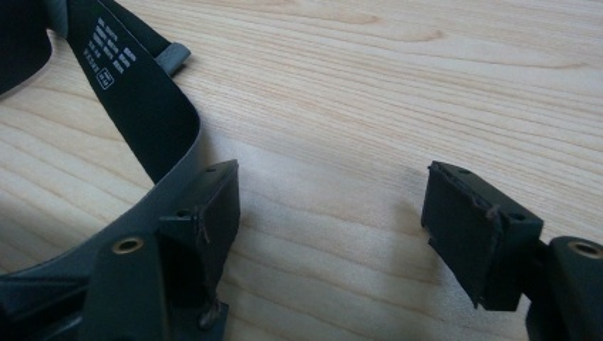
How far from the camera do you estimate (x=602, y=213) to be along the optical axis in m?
0.110

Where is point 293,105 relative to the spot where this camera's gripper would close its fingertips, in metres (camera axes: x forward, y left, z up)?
(0.021, 0.012, 0.034)

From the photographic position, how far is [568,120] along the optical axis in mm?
130

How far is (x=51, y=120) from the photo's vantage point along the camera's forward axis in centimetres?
13.0

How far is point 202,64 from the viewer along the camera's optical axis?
0.146 meters

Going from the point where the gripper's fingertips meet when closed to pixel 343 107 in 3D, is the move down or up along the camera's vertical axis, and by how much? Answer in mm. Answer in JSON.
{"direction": "up", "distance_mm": 34}

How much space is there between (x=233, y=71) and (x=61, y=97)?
7.7cm

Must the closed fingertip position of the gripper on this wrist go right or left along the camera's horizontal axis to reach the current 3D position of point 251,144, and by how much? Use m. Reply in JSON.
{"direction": "left", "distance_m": 0.029}

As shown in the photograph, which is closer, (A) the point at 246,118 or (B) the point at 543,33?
(A) the point at 246,118

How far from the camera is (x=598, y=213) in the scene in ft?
0.360

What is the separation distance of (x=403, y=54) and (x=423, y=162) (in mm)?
61

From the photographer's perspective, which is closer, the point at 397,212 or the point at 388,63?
the point at 397,212

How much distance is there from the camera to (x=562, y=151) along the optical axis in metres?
0.123

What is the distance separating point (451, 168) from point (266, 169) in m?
0.064

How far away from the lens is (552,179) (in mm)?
116

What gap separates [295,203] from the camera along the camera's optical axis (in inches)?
4.38

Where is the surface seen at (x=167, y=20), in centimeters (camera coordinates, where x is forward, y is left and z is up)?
(16.3, 7.1, 7.9)

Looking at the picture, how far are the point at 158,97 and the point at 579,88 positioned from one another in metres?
0.185

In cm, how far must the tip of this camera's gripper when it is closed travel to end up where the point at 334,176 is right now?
0.7

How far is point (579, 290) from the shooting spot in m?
0.050

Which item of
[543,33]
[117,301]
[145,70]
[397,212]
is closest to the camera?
[117,301]

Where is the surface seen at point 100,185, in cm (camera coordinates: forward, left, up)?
(11.5, 7.5, -0.6)

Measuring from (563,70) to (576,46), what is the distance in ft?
0.069

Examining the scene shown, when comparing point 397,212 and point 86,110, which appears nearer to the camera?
point 397,212

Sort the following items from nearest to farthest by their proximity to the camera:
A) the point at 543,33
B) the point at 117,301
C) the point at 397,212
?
the point at 117,301 → the point at 397,212 → the point at 543,33

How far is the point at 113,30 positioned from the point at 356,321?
0.153 metres

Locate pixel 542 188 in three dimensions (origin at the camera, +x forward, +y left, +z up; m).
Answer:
(0.115, -0.090, -0.007)
